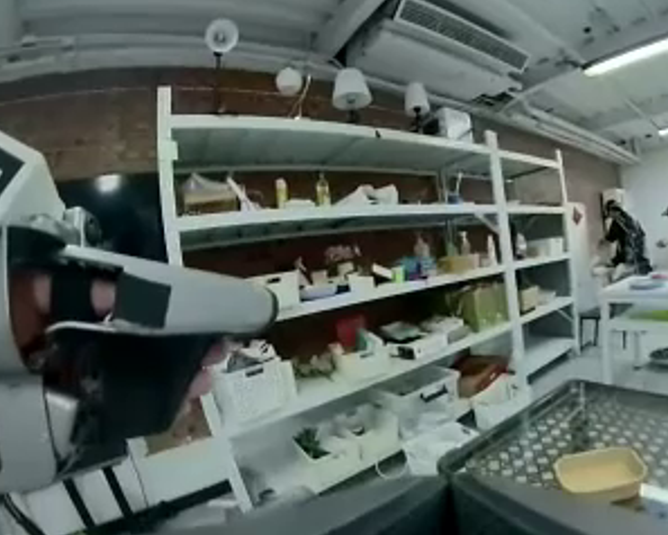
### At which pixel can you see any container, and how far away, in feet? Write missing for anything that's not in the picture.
column 599, row 468, 1.5 feet

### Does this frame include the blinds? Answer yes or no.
No.

